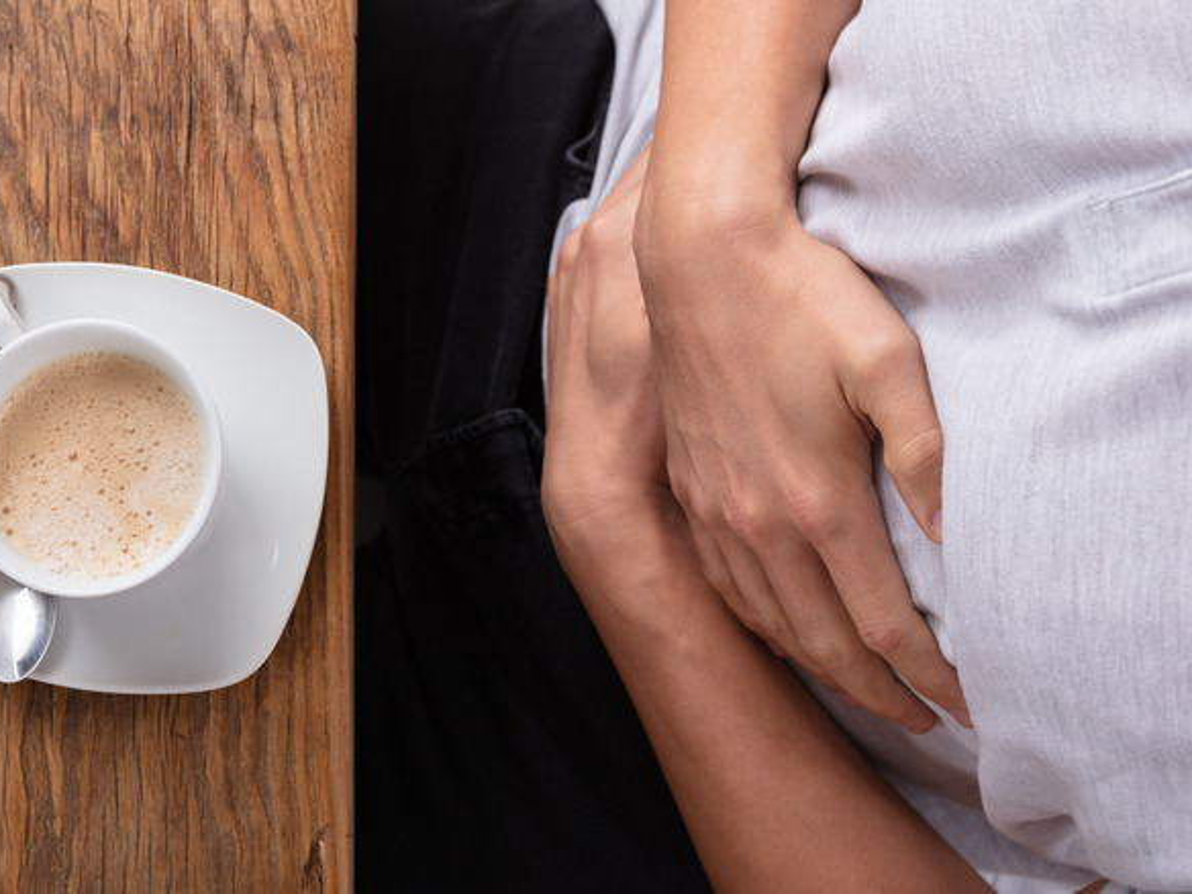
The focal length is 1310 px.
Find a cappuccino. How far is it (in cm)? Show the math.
Location: (92, 464)
Endpoints: (25, 554), (162, 372)
Size in the image = √((162 - 25)² + (554 - 372)²) = 228 px
Real size ≈ 7.6 cm
Distance = focal length × real size / size in the image = 1310 × 7.6 / 228 = 43.7 cm
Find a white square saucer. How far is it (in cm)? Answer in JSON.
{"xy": [252, 497], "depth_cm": 45.8}
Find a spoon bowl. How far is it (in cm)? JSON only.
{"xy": [7, 623], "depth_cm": 43.9}
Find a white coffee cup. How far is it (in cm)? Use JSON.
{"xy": [9, 380], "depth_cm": 43.5}
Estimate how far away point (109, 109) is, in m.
0.473
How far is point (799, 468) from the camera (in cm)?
41.9
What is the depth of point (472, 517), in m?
0.586
